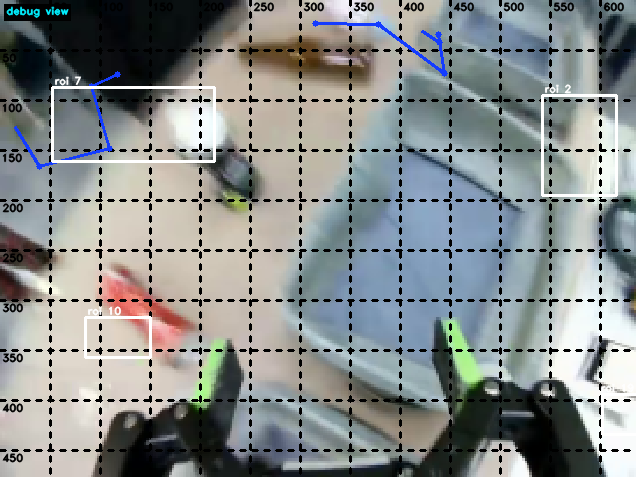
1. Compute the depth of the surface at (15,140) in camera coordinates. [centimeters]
approximately 156.6cm
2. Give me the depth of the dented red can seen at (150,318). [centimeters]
approximately 32.4cm
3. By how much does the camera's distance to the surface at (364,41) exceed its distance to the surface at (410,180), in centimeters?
approximately 8.9cm
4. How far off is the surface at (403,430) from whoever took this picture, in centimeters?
approximately 31.7cm
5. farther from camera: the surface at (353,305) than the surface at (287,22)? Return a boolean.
false
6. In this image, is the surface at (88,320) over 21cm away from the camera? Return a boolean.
true
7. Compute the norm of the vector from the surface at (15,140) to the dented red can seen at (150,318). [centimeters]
approximately 219.7cm
